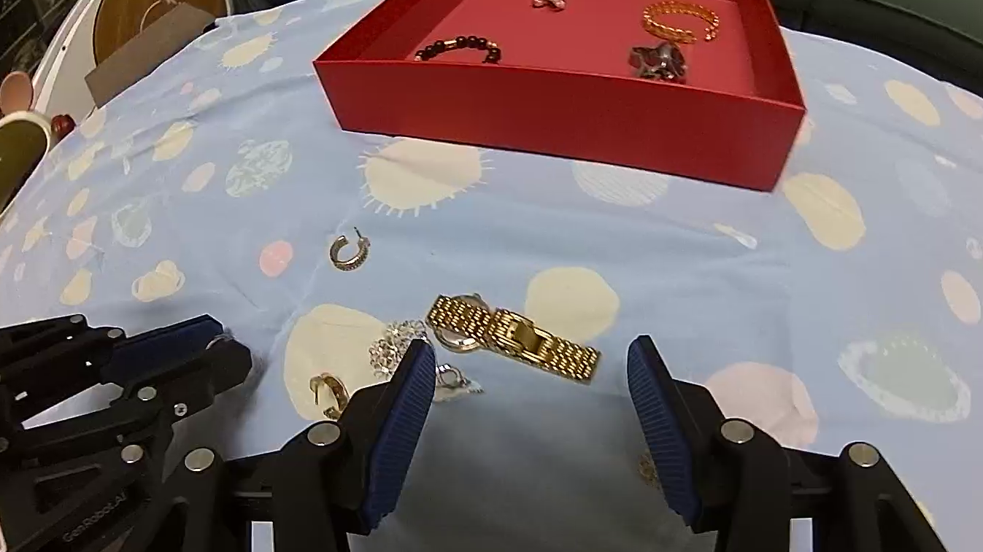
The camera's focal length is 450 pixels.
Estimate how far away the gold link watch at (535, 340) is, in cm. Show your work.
Actual size ~ 6.5 cm
Endpoints: (426, 313), (599, 357)
Size in pixels = sqrt((599 - 426)**2 + (357 - 313)**2) = 179 px
Depth = focal length * actual size / size in pixels = 450 * 6.5 / 179 = 16.3 cm
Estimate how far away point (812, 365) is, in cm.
13.5
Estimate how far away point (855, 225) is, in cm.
17.1
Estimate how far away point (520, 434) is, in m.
0.135
